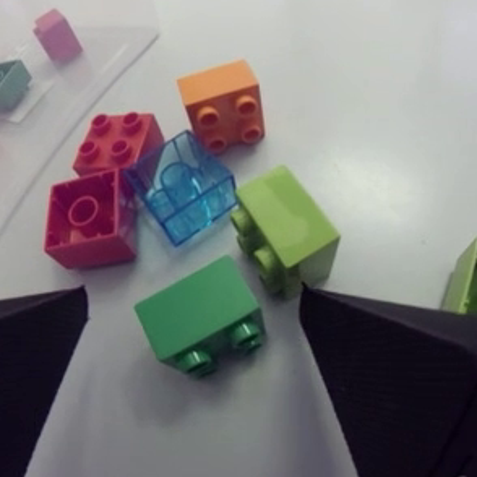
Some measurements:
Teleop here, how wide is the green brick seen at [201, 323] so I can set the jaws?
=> 3.1 cm, roughly.
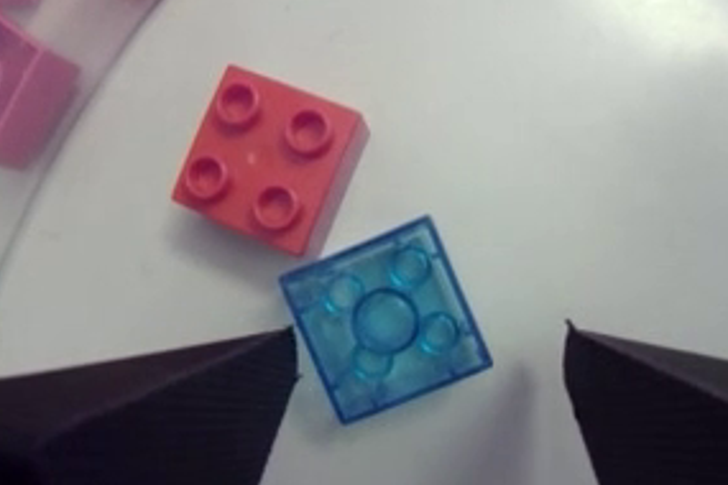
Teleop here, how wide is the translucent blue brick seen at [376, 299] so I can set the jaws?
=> 3.2 cm, roughly.
